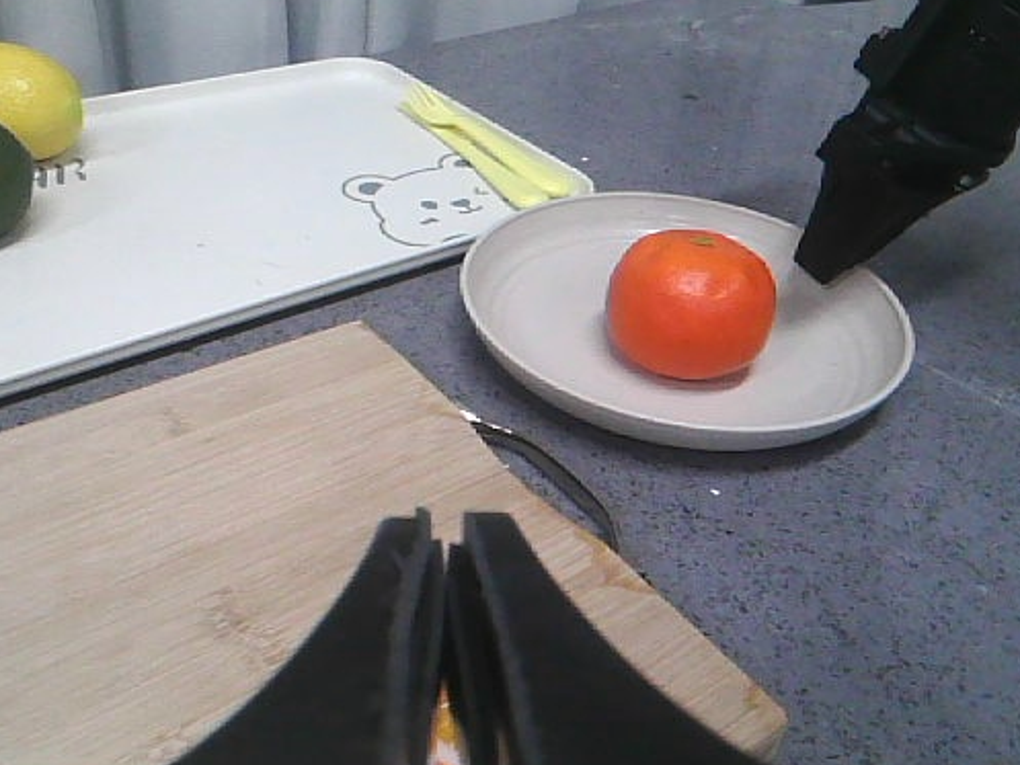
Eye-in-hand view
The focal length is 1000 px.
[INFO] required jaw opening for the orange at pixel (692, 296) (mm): 68
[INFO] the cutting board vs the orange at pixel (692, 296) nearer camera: cutting board
